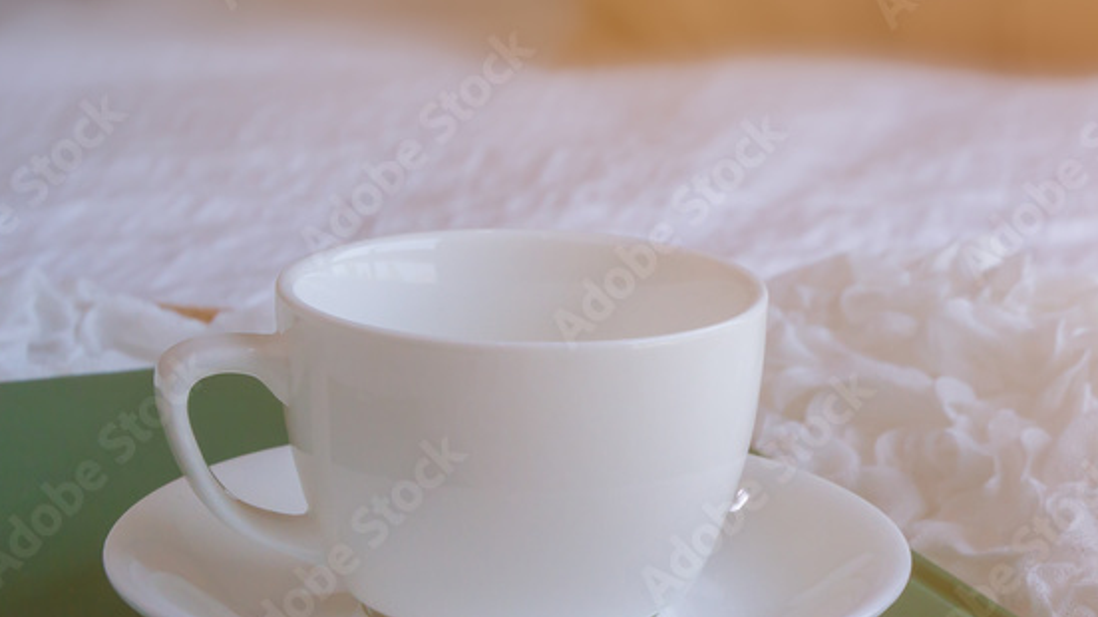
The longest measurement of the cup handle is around 4.4cm.
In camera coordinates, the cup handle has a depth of 55.5cm.
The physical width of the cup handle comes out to 2.5cm.
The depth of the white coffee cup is 53.7cm.
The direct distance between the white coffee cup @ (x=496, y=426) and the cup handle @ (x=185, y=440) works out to 6.2cm.
